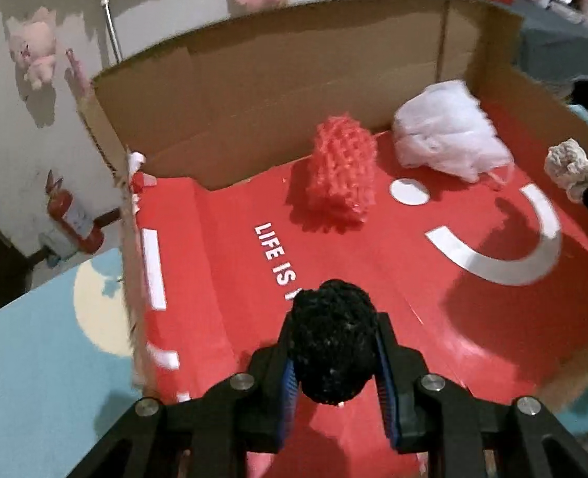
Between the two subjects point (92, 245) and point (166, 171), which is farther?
point (92, 245)

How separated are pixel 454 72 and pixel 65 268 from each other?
155.2cm

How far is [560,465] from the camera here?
0.127ft

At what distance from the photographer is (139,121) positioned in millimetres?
194

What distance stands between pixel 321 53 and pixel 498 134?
7.91 inches

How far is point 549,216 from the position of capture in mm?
210

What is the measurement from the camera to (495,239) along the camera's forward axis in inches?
8.09

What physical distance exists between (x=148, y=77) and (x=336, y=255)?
0.175 metres

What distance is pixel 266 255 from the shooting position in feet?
0.739

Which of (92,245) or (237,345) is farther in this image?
(92,245)

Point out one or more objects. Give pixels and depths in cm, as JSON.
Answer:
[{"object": "black pom-pom", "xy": [333, 340], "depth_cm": 9.5}]

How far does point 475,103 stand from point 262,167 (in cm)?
18.8

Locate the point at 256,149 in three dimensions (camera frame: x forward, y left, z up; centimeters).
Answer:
(25.4, 3.2, 7.2)

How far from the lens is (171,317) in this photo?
0.170 meters

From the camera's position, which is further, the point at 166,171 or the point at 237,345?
the point at 166,171

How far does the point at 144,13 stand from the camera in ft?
2.423

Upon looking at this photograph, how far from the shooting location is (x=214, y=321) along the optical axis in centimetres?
17.8

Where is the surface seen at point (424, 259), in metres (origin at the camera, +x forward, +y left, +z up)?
(0.204, -0.088, -0.014)
